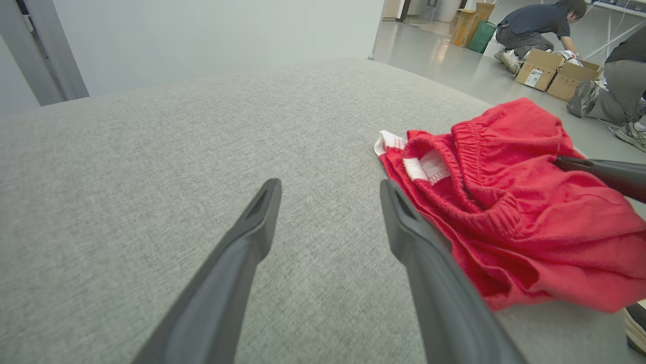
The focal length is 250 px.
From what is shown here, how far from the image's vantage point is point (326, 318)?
0.360 feet

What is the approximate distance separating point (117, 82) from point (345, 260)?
585 millimetres

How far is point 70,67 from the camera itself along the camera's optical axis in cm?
41.0

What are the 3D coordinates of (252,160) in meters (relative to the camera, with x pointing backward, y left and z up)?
(-0.180, 0.051, 0.011)

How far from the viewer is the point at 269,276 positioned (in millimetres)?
118

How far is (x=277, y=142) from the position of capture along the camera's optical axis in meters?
0.203

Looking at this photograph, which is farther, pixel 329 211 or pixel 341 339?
pixel 329 211

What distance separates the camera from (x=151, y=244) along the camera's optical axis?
0.391 feet

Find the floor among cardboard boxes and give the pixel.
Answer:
(503,82)

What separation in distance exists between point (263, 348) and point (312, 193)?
0.295ft

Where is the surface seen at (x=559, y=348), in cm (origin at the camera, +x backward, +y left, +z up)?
(-12.5, -12.9, -9.4)

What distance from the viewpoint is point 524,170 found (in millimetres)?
177

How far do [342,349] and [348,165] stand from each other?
12.4cm

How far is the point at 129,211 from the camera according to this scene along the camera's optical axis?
0.131m

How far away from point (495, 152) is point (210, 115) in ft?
0.795

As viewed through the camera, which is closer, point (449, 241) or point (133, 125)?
point (449, 241)

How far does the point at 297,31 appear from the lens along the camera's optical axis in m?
0.714

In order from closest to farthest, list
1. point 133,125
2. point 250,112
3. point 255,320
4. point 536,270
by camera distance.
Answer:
point 255,320, point 536,270, point 133,125, point 250,112
